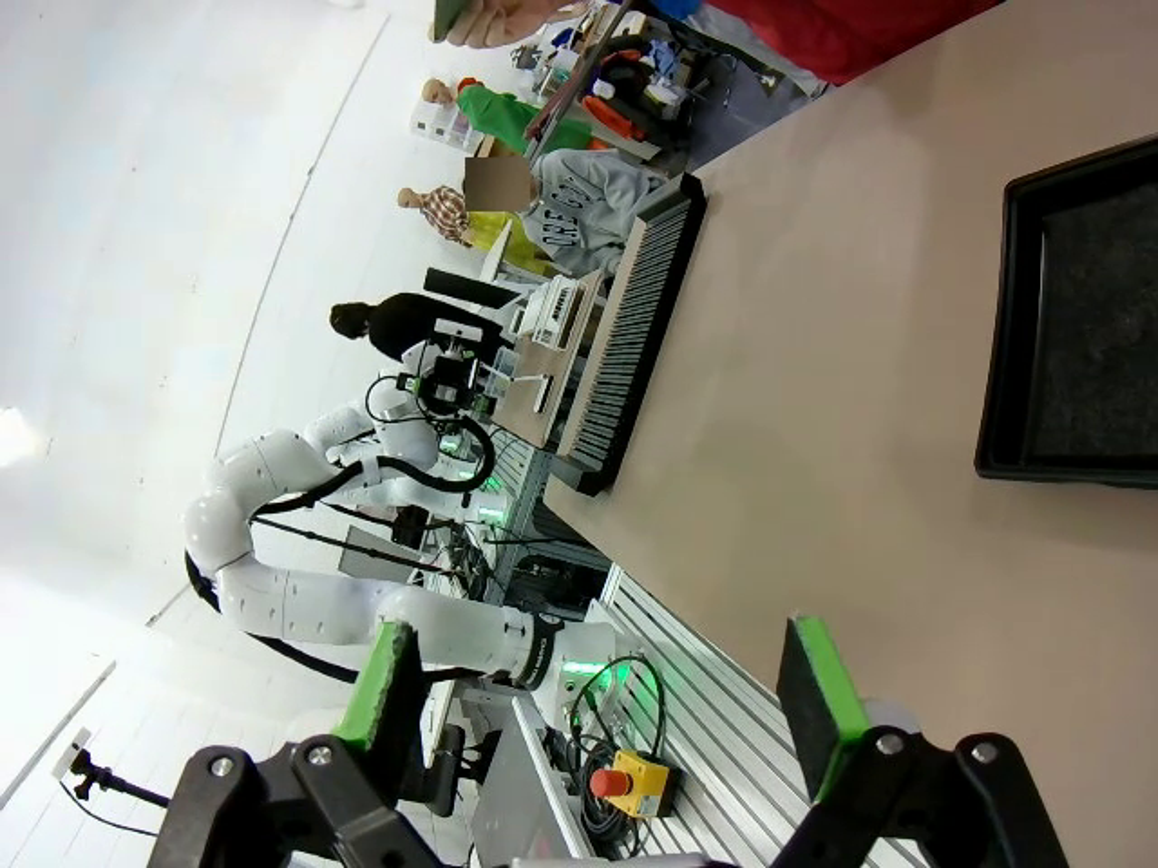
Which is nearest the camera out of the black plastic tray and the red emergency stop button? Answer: the black plastic tray
